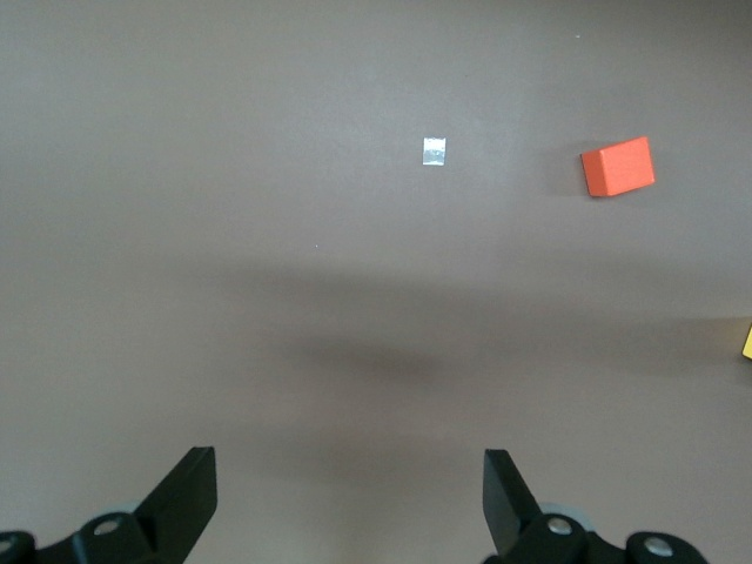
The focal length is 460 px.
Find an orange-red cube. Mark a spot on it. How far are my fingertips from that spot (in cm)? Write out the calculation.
Where the fingertips would meet: pixel (351, 459), depth ≈ 16.4 cm
Orange-red cube: pixel (617, 169), depth ≈ 47.3 cm
Ahead = object depth - fingertip depth = 47.3 - 16.4 = 30.9 cm
Right of the fingertips ≈ 25.9 cm
Down from the fingertips ≈ -18.5 cm
Total distance = √(ahead² + right² + down²) = √(30.9² + 25.9² + (-18.5)²) = 44.4 cm
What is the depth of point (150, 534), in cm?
11.3
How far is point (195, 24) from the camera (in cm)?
49.8
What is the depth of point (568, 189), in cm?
52.3
